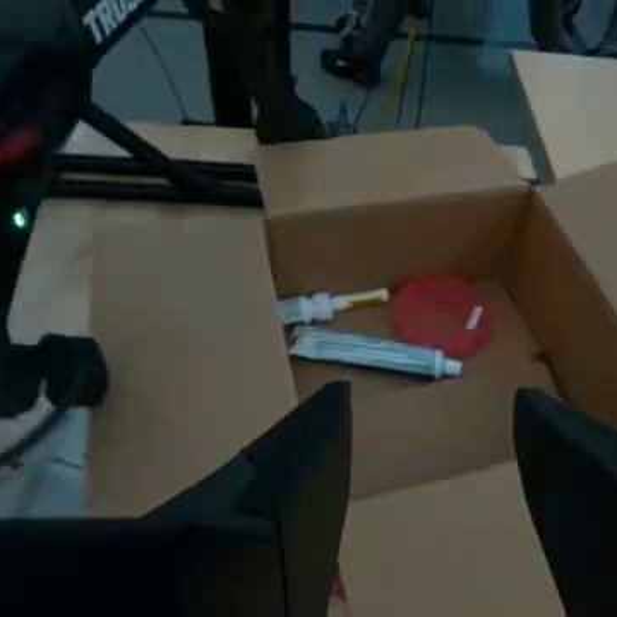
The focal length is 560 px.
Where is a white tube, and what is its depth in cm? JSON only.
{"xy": [317, 343], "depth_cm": 65.3}
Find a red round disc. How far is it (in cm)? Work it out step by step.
Pixel: (443, 317)
Opposite edges: (395, 296), (492, 330)
Size in the image = sqrt((492 - 395)^2 + (330 - 296)^2) = 103 px
True size: about 12.6 cm
Depth = focal length * true size / size in the image = 560 * 12.6 / 103 = 68.5 cm
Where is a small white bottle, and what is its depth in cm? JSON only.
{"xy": [305, 309], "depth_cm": 67.5}
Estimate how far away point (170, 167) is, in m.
0.77
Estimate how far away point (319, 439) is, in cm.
7.9
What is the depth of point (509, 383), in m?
0.66
